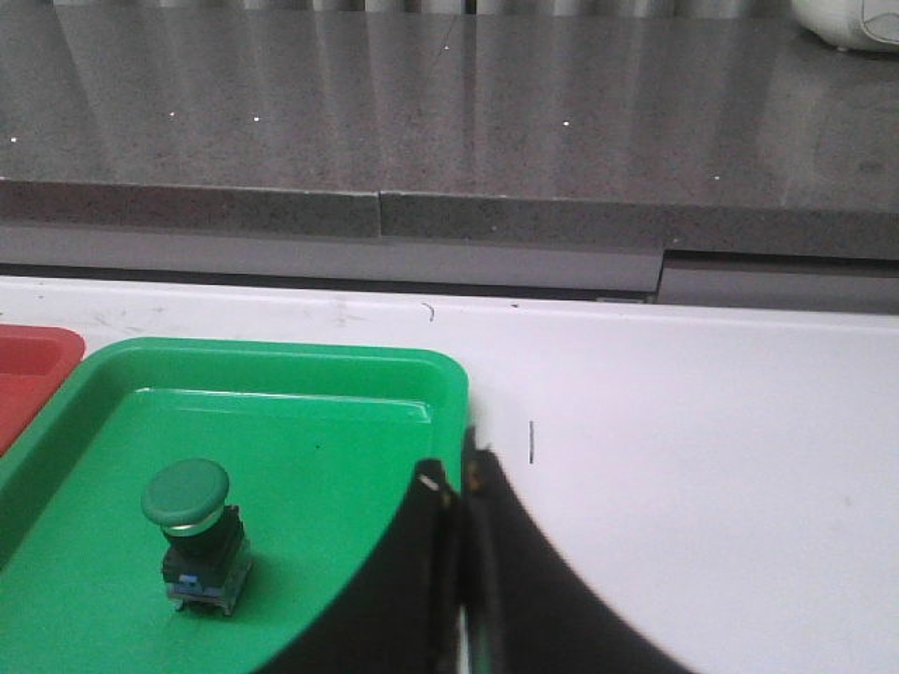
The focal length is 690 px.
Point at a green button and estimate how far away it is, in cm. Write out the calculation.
Location: (188, 490)
Edge pixels: (143, 493), (226, 493)
Size in pixels = 226 - 143 = 83 px
Physical size ~ 3.6 cm
Depth = focal length * physical size / size in pixels = 690 * 3.6 / 83 = 29.9 cm
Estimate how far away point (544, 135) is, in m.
0.636
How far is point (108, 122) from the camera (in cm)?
66.6
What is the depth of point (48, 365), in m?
0.493
